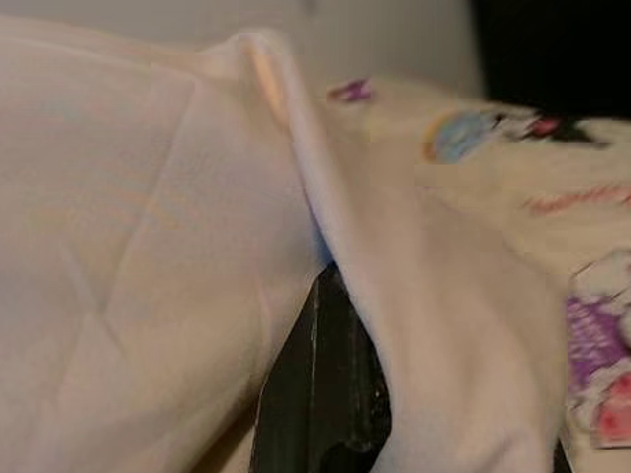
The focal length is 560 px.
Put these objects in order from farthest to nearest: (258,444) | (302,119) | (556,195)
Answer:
(556,195)
(302,119)
(258,444)

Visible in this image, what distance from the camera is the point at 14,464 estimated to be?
0.07 meters

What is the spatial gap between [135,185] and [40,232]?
16 millimetres

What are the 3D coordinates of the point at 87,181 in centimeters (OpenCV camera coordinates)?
(-3.7, -0.9, 9.0)

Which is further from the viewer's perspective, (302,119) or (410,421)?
(302,119)

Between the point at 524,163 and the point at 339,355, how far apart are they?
78.5cm

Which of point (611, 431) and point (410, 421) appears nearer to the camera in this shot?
point (410, 421)

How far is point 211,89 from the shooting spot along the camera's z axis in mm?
103

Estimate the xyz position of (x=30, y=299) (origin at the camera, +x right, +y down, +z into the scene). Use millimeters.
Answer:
(-40, 9, 79)

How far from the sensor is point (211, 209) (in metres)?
0.09

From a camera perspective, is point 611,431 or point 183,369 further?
point 611,431

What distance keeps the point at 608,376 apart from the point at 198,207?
500 mm

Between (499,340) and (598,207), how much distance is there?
0.66 metres

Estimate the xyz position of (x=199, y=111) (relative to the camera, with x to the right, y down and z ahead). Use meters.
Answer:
(-0.021, -0.023, 0.099)

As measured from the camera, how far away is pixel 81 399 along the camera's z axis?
7.3cm

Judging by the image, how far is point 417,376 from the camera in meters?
0.07

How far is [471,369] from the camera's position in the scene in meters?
0.07

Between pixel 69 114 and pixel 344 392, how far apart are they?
0.06 metres

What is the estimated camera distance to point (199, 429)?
7.7cm

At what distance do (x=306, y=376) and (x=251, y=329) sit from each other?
0.053 feet

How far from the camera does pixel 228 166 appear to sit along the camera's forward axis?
9.6cm

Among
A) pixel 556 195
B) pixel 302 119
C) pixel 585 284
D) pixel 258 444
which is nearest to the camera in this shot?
pixel 258 444

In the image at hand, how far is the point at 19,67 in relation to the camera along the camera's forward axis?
0.09 meters
